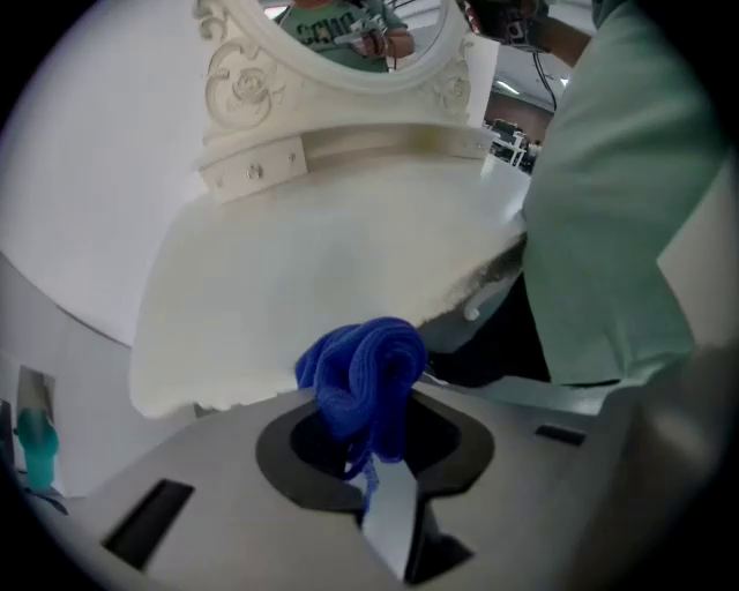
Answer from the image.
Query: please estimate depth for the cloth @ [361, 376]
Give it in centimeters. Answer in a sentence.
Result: The cloth @ [361, 376] has a depth from the camera of 7.7 centimeters.
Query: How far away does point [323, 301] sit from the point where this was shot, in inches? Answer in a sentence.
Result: Point [323, 301] is at a depth of 6.2 inches.
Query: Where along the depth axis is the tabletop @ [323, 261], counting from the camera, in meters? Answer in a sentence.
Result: The z-distance from the camera to the tabletop @ [323, 261] is 0.180 meters.
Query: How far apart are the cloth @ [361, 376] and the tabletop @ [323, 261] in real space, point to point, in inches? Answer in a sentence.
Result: distance from the cloth @ [361, 376] to the tabletop @ [323, 261] is roughly 5.3 inches
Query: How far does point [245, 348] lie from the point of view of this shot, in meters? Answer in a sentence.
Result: From the lens, point [245, 348] is about 0.138 meters away.
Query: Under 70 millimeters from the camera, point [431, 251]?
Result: no
